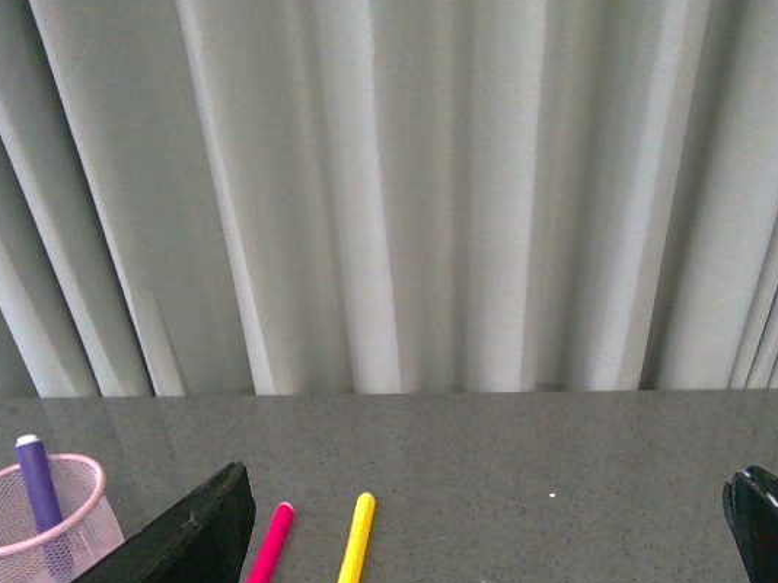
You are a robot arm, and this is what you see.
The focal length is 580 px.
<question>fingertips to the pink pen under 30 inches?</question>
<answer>yes</answer>
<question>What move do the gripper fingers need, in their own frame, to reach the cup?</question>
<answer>The cup is 9.4 inches to the left, 7.8 inches down and 6.5 inches forward.</answer>
